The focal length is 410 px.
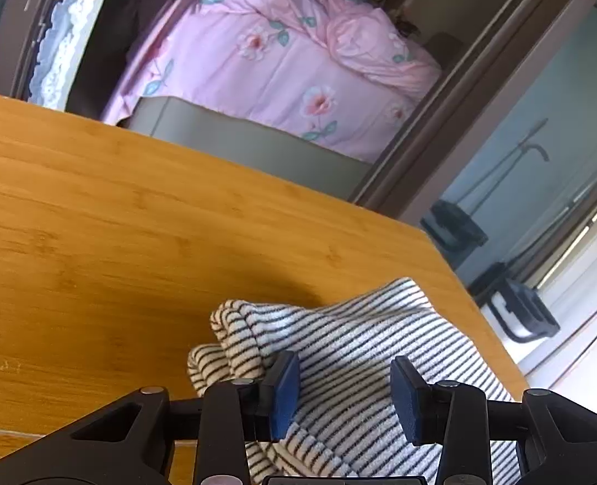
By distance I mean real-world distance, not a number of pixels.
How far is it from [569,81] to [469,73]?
918mm

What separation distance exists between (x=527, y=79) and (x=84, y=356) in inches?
33.71

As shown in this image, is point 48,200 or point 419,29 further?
point 419,29

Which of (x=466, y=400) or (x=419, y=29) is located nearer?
(x=466, y=400)

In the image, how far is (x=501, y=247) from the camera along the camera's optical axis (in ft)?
4.718

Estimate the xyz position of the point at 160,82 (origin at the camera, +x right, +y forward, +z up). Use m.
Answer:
(-0.387, 1.042, 0.439)

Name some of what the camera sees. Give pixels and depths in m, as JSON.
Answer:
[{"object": "pink flowered quilt", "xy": [275, 61], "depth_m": 1.138}, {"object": "wooden worktop", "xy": [66, 244], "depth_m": 0.207}]

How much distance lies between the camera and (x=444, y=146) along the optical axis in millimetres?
784

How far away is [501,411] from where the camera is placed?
8.4 centimetres

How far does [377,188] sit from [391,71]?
1.888 feet

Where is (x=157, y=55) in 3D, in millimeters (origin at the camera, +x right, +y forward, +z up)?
(-388, 992, 500)

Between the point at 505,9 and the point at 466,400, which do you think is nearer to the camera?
the point at 466,400

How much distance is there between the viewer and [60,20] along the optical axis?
559 mm

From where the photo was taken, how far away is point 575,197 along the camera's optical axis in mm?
1241

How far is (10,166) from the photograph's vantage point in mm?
221

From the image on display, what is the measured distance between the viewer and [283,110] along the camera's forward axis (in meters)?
1.275

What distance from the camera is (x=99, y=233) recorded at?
0.227 metres

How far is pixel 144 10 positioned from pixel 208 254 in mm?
1556
